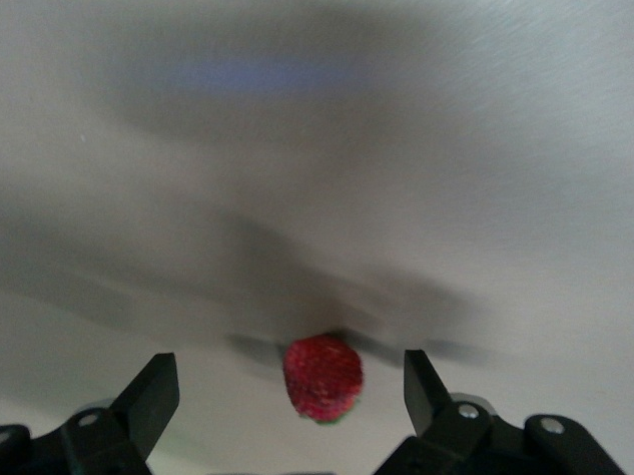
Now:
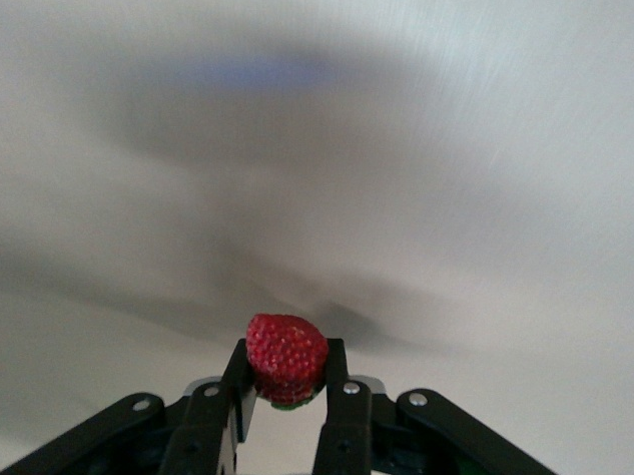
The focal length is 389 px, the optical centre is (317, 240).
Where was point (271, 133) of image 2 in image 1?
[331, 79]
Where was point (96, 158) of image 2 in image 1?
[139, 115]
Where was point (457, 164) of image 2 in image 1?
[546, 109]
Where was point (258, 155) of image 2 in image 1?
[316, 106]
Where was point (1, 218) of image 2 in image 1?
[43, 184]
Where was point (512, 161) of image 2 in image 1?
[614, 103]
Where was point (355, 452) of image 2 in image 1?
on the gripper
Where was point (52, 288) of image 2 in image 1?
[96, 257]
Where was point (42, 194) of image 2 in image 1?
[84, 157]
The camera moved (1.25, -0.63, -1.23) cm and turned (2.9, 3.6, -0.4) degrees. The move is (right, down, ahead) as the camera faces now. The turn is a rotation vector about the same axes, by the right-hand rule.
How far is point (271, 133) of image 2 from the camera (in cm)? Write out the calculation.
Match in image 1: (331, 79)
Lens distortion: small
With the camera's turn undone = (331, 79) rotated by (-2.9, -3.6, 0.4) degrees = (308, 102)
Parallax in x = 308 − 271 = 37 px
Pixels from centre = 308 − 317 = -9 px
Depth = (focal length × move right − pixels from centre × move ahead) ÷ parallax = (389 × 1.25 − (-9) × (-1.23)) ÷ 37 = (486.25 − 11.07) ÷ 37 = 475.18 ÷ 37 = 12.8 cm
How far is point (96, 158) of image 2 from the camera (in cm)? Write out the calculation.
Match in image 1: (139, 115)
Lens distortion: small
With the camera's turn undone = (139, 115) rotated by (-2.9, -3.6, 0.4) degrees = (112, 132)
Parallax in y = 132 − 158 = -26 px
Pixels from centre = 132 − 240 = -108 px
Depth = (focal length × move down − pixels from centre × move ahead) ÷ parallax = (389 × (-0.63) − (-108) × (-1.23)) ÷ (-26) = (-245.07 − 132.84) ÷ (-26) = -377.91 ÷ (-26) = 14.5 cm
